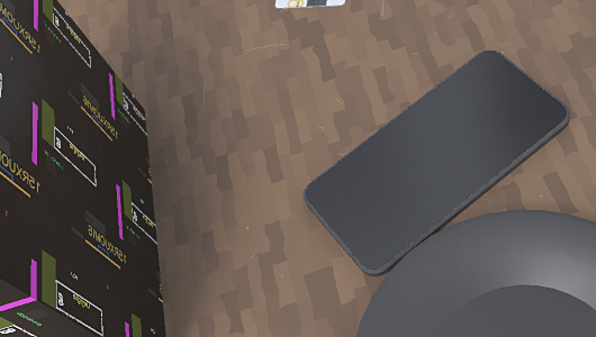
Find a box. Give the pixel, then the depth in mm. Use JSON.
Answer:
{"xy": [10, 187], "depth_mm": 329}

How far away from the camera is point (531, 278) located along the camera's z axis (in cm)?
40.1

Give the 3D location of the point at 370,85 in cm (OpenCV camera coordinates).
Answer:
(4.9, -5.6, 50.0)

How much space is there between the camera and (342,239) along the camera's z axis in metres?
0.441

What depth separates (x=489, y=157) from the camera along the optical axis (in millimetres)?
441

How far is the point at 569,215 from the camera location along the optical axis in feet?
1.318

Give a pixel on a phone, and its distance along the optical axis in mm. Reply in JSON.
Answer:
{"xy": [434, 161], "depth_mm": 450}

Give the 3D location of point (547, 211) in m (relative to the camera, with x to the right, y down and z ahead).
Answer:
(0.138, 0.024, 0.406)

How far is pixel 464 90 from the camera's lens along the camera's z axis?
46.9cm

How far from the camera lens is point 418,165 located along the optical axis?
0.451 m

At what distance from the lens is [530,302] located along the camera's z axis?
0.397m

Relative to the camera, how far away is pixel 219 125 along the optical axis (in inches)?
20.41
